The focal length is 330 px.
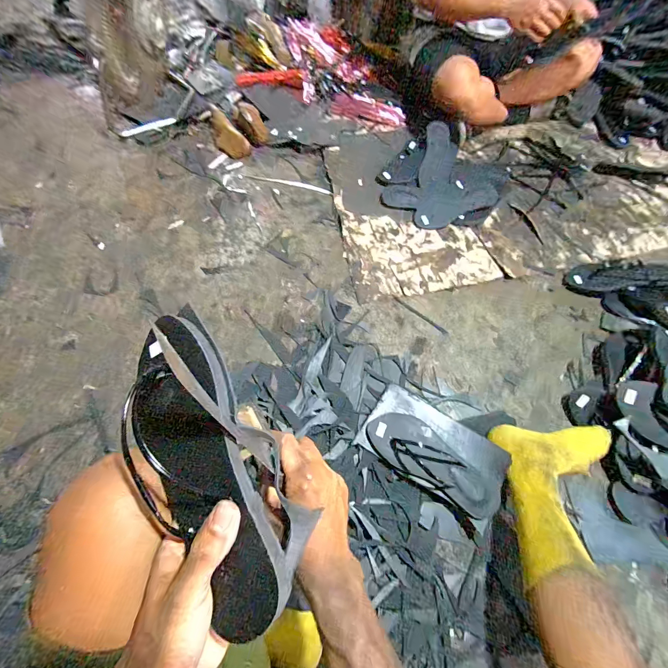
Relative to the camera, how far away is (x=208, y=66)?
1.303 metres

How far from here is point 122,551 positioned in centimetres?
24.4

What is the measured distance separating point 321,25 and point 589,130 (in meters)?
1.173

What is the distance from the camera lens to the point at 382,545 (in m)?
0.564

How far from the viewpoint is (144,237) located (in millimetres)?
891

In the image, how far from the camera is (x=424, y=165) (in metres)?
1.000

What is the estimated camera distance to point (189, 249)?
2.876 ft

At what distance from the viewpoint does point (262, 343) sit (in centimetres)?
74.7

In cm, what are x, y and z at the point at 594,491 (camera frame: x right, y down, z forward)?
(48.9, 29.7, 62.5)

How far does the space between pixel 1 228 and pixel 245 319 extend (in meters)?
0.721

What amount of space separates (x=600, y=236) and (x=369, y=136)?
0.781 m

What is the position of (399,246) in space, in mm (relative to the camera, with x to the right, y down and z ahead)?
(178, -235, 897)

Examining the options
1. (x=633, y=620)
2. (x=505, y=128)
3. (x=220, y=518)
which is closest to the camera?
(x=220, y=518)

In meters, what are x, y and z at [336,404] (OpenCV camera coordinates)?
(0.006, 0.144, 0.679)

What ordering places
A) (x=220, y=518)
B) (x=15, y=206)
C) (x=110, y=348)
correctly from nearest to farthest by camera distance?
(x=220, y=518)
(x=110, y=348)
(x=15, y=206)

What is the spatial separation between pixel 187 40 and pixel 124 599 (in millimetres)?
1863

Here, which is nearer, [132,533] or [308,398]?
[132,533]

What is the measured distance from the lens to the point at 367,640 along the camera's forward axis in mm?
268

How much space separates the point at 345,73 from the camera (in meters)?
1.252

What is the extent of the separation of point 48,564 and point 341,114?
1.356 metres

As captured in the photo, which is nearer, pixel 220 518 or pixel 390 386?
pixel 220 518

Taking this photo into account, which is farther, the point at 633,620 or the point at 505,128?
the point at 505,128

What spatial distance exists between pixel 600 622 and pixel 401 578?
26.3 centimetres
